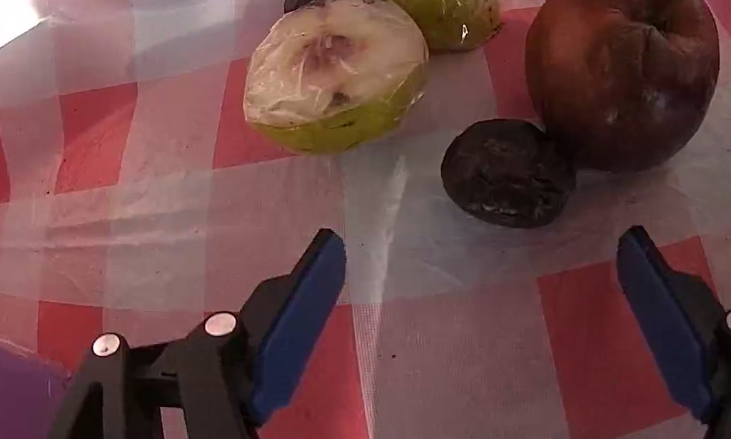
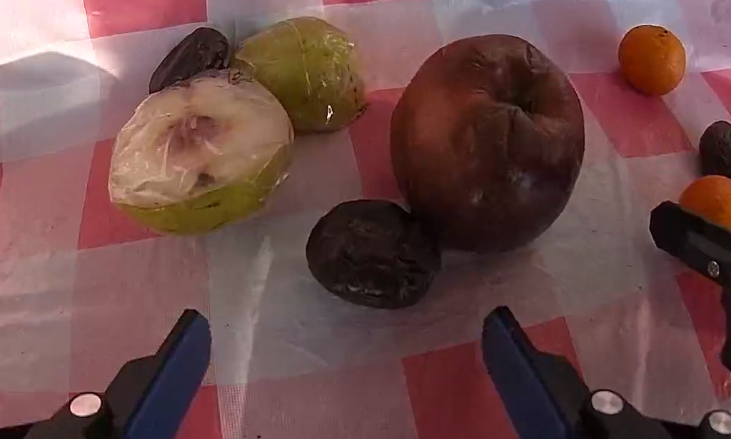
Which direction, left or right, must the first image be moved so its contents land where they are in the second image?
left
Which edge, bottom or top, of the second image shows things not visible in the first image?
top
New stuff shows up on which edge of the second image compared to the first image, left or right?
right
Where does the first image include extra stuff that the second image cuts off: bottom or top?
bottom
